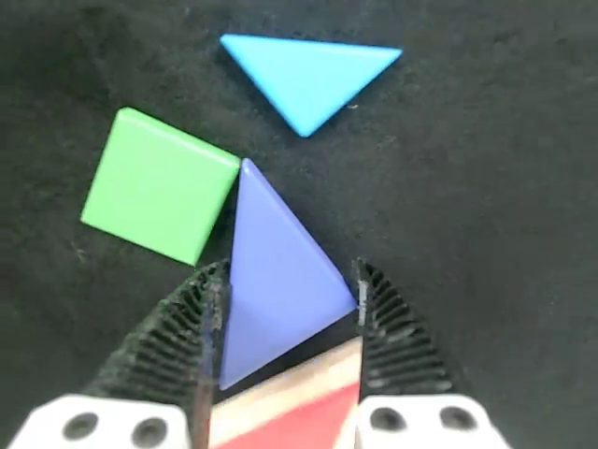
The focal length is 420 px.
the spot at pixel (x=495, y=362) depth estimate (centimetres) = 16.9
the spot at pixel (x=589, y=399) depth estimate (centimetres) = 18.1
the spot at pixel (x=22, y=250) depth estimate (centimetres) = 13.4
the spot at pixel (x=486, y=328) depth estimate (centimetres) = 16.4
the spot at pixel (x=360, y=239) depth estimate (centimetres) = 14.7
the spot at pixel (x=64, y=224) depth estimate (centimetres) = 13.3
